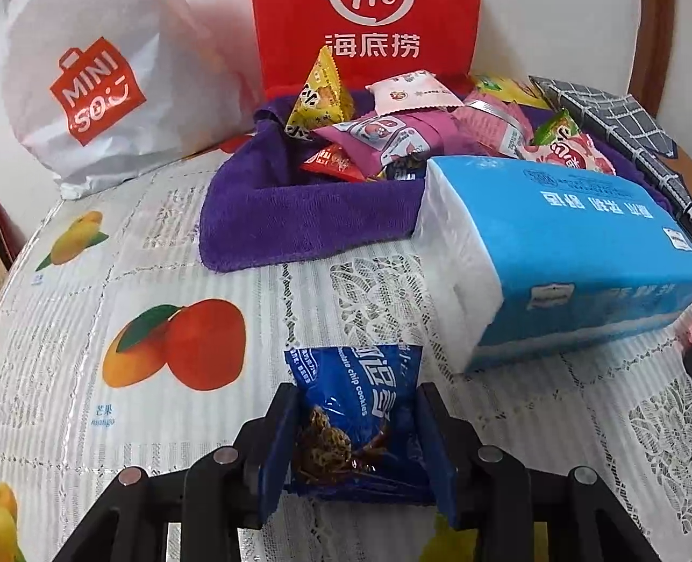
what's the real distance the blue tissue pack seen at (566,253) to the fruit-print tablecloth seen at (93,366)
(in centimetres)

22 centimeters

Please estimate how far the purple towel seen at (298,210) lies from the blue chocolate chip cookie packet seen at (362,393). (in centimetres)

10 centimeters

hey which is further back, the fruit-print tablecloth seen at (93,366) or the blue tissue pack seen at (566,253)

the fruit-print tablecloth

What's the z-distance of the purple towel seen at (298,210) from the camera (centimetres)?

16 centimeters

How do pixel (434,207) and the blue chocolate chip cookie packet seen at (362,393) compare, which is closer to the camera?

the blue chocolate chip cookie packet seen at (362,393)

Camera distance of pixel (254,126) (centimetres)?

33 centimeters

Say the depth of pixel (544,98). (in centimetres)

34 centimeters

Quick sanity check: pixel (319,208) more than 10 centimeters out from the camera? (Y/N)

Y

